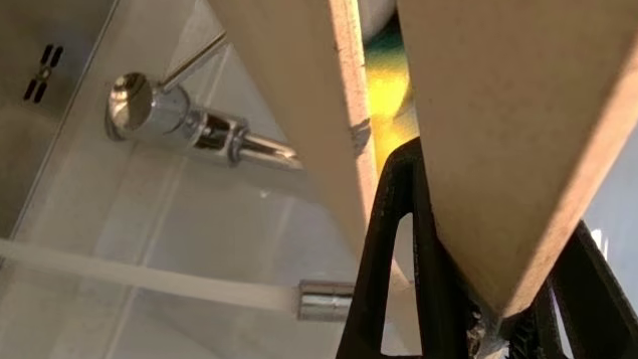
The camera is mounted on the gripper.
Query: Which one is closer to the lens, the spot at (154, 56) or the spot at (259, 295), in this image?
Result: the spot at (259, 295)
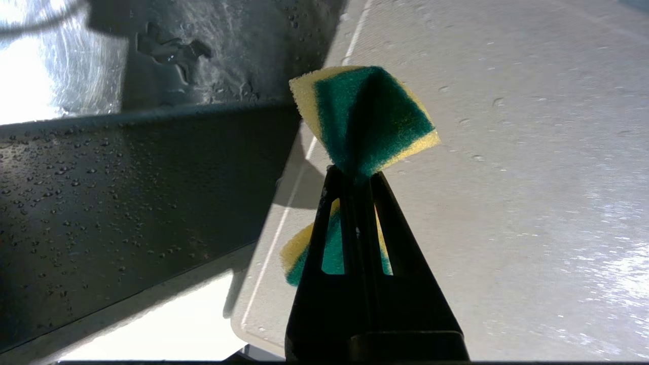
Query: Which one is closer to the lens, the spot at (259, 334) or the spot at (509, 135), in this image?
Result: the spot at (509, 135)
